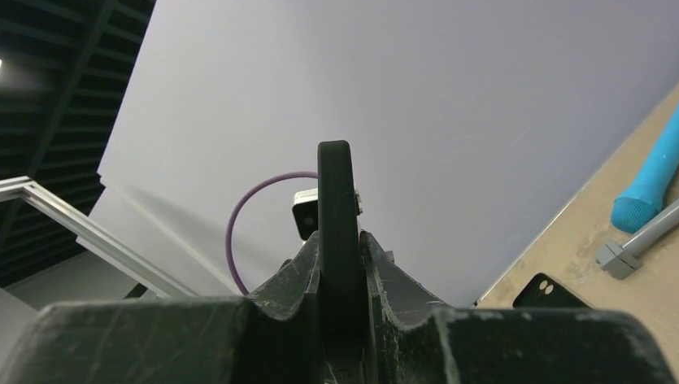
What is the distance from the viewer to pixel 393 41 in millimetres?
646

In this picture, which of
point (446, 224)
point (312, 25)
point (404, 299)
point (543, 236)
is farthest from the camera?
point (446, 224)

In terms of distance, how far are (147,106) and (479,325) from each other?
942 mm

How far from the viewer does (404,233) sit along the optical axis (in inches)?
28.93

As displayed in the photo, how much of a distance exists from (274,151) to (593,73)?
2.030 feet

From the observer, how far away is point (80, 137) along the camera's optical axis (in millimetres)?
2775

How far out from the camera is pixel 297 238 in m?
0.83

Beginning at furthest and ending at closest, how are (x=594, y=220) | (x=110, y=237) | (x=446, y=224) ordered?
(x=110, y=237)
(x=446, y=224)
(x=594, y=220)

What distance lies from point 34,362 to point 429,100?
2.243ft

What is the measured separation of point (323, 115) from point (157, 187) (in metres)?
0.48

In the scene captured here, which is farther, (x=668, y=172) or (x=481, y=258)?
(x=481, y=258)

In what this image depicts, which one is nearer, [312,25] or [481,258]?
[312,25]

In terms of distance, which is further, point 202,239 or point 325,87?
point 202,239

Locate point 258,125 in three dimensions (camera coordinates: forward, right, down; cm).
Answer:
(75.7, -17.3, -14.1)

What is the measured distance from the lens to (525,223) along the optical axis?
2.238ft

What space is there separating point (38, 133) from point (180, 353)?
3.16 meters

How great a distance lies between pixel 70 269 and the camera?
3137mm

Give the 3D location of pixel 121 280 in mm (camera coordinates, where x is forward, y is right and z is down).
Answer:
(3282, -2022, 819)

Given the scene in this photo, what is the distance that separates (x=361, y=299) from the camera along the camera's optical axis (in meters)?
0.10

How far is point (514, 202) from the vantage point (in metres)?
0.68

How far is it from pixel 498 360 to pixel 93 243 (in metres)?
0.95

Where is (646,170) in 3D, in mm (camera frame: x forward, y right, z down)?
(448, 403, -28)

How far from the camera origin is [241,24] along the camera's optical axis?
69.8cm
